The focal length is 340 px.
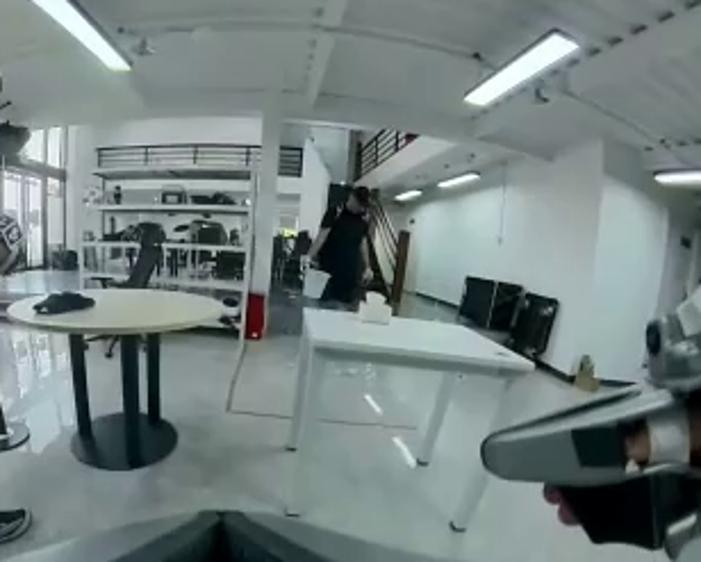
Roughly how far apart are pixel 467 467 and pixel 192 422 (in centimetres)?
156.8

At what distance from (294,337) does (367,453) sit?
2314mm

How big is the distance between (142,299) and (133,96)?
2986 mm

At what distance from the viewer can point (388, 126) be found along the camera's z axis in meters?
4.157

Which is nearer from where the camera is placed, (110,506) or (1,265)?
(1,265)

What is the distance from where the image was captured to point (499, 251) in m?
5.460

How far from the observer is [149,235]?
3.062m

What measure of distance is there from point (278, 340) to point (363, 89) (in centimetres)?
289.9

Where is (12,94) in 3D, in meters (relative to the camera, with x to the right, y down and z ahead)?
(-3.436, -2.392, 2.494)

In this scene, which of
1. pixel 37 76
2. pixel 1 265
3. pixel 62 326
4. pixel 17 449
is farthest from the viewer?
pixel 37 76

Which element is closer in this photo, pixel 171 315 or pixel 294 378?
pixel 171 315

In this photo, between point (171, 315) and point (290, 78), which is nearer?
point (171, 315)

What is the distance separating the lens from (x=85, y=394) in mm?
1242

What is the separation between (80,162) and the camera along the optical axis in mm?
4979

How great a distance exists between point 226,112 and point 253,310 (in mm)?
2317

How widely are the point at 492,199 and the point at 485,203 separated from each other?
16.3 cm

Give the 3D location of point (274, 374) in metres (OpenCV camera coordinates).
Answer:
(-0.587, 0.745, 2.657)

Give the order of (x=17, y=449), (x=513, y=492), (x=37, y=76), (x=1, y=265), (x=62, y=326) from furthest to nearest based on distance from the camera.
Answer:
(x=37, y=76)
(x=513, y=492)
(x=17, y=449)
(x=62, y=326)
(x=1, y=265)

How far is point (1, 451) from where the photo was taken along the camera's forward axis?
2.964 feet

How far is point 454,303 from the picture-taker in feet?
20.687

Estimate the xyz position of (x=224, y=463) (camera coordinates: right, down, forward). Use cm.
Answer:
(-54.5, 84.5, 137.0)

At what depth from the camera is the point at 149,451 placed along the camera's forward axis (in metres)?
1.278

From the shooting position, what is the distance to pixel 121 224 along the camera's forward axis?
11.505ft
